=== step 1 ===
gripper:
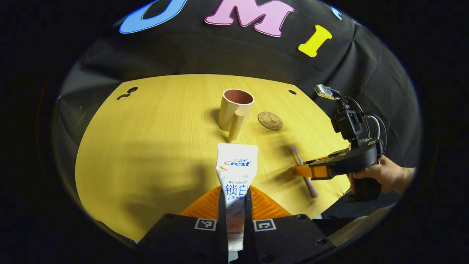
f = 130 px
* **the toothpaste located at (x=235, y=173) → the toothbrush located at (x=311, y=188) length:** 0.245 m.
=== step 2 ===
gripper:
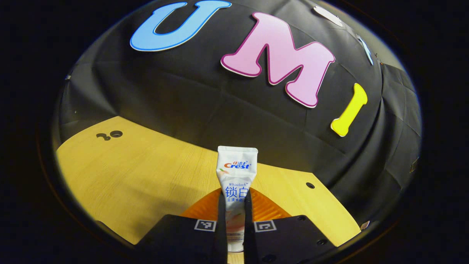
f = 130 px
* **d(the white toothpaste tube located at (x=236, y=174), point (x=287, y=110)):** 0.330 m.
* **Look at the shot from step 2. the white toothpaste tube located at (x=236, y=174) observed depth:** 0.128 m.
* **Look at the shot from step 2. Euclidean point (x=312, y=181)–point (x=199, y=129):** 0.593 m.
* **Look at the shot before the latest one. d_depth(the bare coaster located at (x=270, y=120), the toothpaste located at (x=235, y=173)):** 0.272 m.
